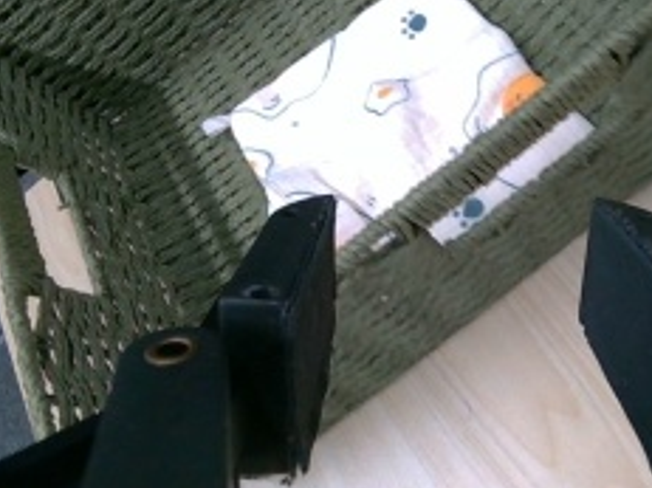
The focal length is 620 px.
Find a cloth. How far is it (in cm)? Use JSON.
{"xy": [407, 86], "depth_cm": 32.2}
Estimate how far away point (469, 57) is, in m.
0.315
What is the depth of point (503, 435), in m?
0.269
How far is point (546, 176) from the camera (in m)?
0.225
